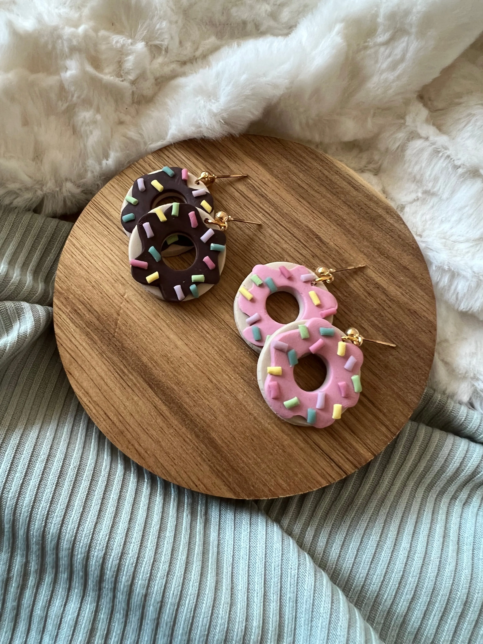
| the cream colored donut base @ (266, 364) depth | 18 cm |
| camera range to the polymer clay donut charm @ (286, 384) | 18 cm |
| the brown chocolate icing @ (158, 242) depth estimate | 18 cm |
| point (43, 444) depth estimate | 18 cm |
